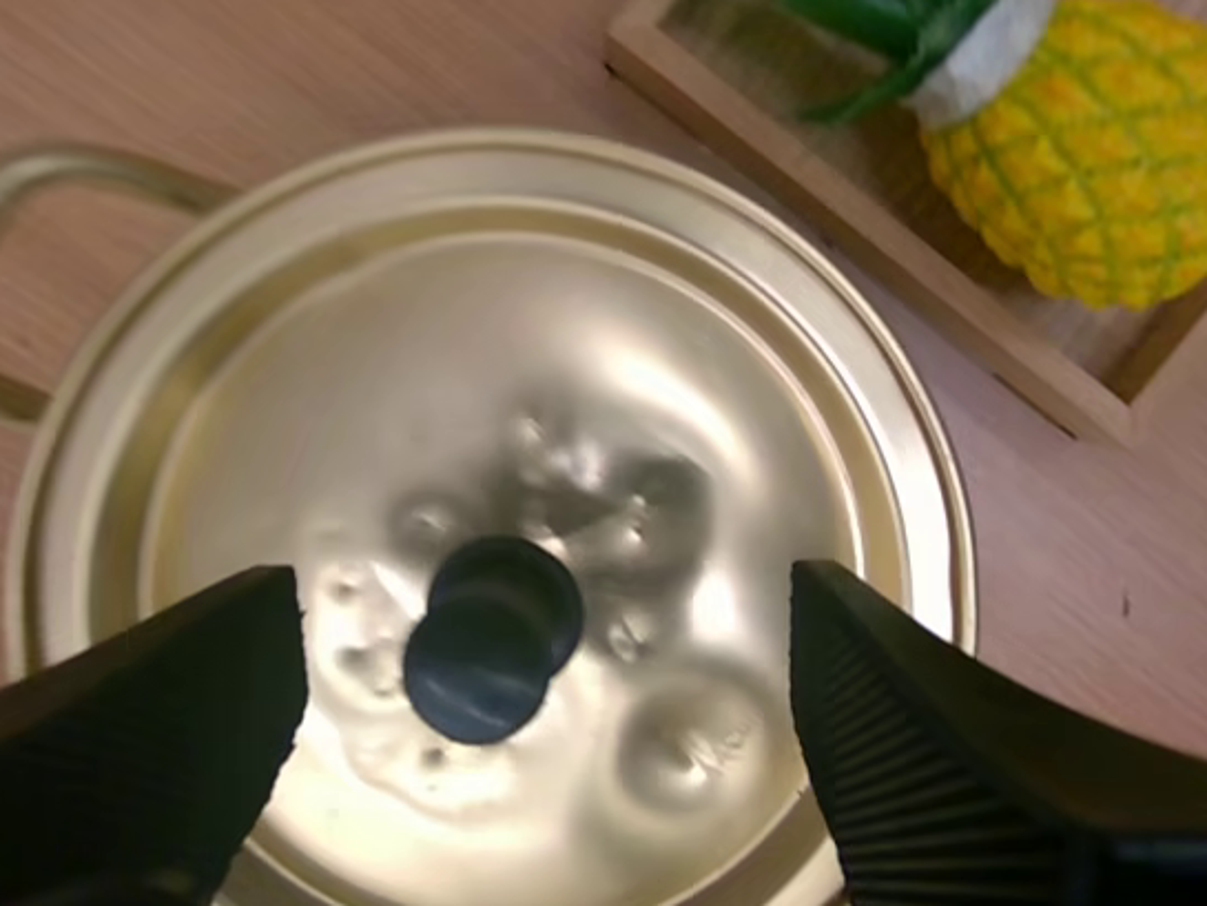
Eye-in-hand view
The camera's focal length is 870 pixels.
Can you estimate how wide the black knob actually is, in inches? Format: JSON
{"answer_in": 0.9}
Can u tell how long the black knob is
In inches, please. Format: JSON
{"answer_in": 1.3}
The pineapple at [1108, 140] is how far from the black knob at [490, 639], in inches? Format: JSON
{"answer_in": 5.6}
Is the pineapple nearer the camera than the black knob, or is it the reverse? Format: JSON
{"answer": "black knob"}
